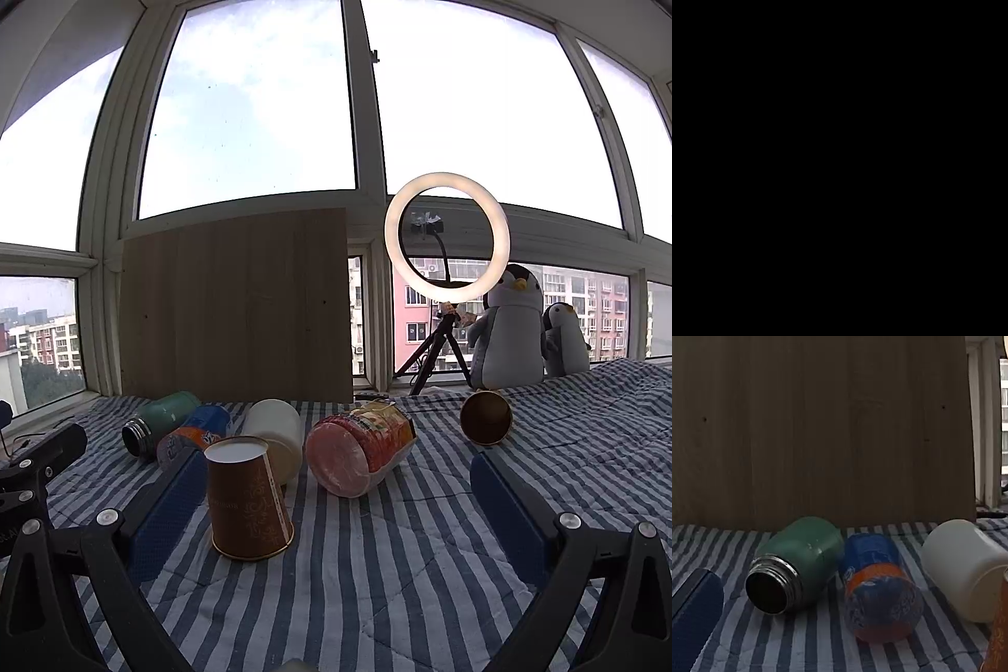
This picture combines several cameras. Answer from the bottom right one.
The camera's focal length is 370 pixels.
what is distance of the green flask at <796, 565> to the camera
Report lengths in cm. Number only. 32
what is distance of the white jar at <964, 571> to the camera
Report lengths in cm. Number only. 30
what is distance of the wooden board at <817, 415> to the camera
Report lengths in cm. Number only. 59
